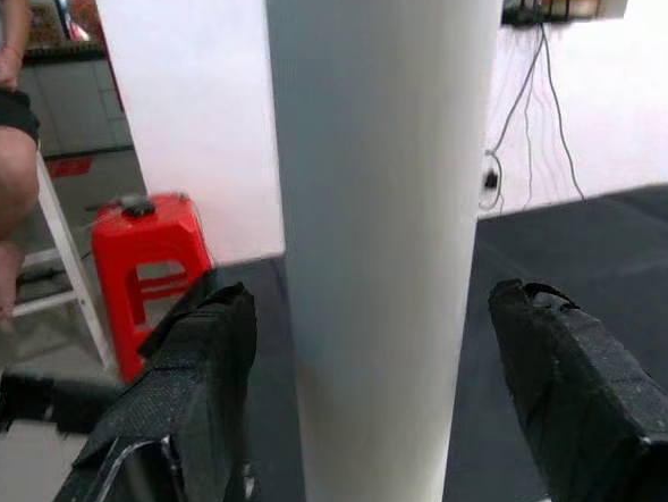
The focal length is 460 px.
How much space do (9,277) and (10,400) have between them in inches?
43.35

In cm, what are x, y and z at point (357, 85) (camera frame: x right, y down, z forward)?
(0.3, -2.4, 6.7)

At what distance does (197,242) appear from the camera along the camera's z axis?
102.8 cm

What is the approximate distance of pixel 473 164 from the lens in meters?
0.077

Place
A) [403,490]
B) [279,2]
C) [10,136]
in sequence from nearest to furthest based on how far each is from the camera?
[279,2]
[403,490]
[10,136]

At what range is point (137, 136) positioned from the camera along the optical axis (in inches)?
42.33

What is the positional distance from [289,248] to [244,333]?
0.019 m

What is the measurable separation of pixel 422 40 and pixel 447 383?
67 mm

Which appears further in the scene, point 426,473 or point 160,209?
point 160,209

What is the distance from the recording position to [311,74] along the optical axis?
0.069 meters

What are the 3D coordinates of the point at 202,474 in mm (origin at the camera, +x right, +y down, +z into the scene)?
(-19, 32, 66)

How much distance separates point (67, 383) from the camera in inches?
7.53

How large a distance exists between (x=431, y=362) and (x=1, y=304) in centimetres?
127.4

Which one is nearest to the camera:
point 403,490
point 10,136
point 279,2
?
point 279,2

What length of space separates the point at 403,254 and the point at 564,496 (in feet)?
0.151

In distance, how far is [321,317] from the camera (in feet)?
0.282

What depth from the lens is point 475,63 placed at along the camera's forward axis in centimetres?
6.9

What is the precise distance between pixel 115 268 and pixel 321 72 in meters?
1.068

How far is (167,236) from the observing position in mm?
1002

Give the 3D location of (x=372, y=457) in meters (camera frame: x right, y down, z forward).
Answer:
(0.008, 0.043, 0.095)

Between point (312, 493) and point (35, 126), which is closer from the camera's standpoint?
point (312, 493)

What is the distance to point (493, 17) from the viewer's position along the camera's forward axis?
0.227 feet

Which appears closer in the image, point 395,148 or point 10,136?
point 395,148
